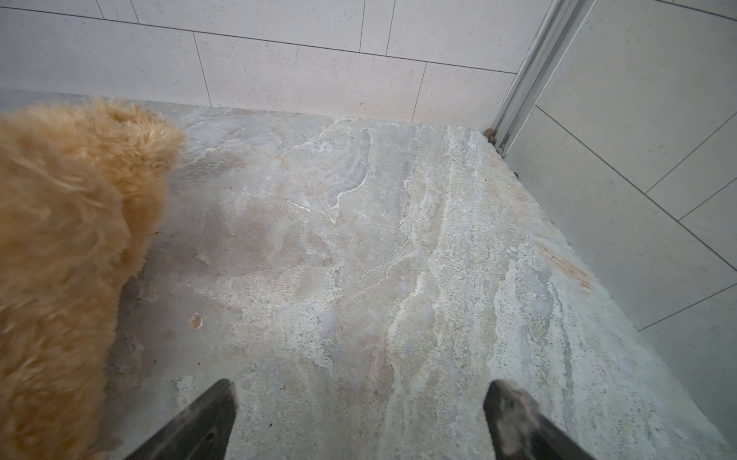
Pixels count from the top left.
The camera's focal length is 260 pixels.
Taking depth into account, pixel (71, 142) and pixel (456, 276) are 10.4 inches apart.
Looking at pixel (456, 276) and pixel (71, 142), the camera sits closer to pixel (71, 142).
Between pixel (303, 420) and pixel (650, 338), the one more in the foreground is pixel (303, 420).
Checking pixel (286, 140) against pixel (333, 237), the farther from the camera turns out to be pixel (286, 140).
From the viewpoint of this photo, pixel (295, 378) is 6.2 inches away.
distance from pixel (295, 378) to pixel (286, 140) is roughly 10.5 inches
